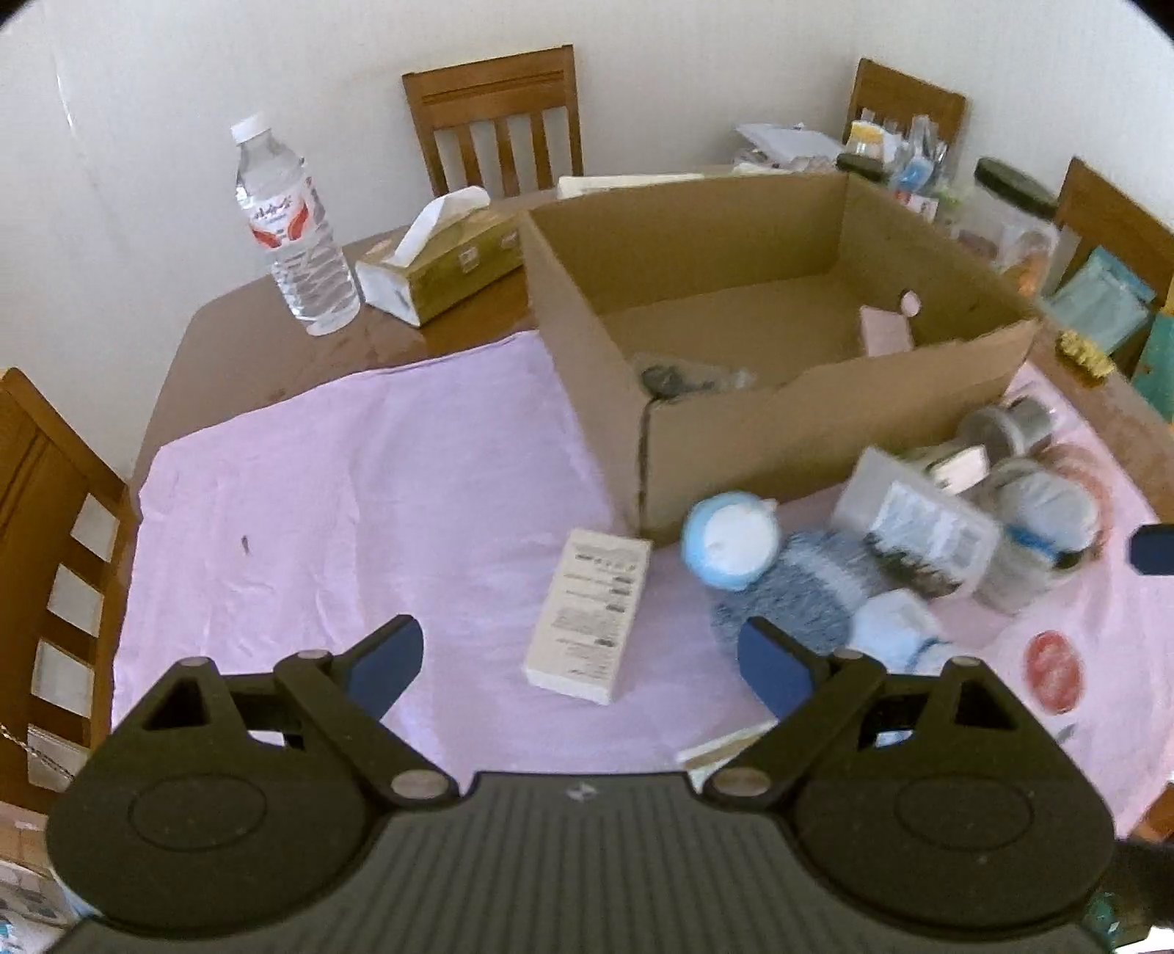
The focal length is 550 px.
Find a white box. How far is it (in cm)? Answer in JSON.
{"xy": [588, 610], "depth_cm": 24.2}
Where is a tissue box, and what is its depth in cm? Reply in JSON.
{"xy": [478, 249], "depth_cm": 43.6}
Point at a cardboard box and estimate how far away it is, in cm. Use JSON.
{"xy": [756, 273], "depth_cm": 42.1}
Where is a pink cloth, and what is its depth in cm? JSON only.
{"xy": [430, 492], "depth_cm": 31.9}
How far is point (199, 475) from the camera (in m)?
0.348
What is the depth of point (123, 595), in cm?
28.6
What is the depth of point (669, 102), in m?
1.093
